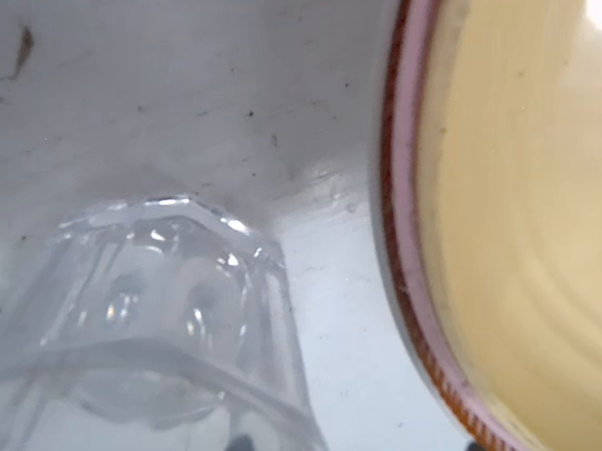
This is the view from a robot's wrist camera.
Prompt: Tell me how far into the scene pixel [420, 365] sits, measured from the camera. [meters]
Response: Approximately 0.107 meters.

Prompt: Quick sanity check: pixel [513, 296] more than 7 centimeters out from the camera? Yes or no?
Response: Yes.

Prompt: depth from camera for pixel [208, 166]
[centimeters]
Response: Approximately 12.8 centimeters.

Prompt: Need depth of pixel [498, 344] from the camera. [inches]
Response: Approximately 4.2 inches.

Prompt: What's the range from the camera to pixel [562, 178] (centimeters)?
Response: Approximately 10.1 centimeters.

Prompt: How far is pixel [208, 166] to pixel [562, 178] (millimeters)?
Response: Approximately 74 millimeters.

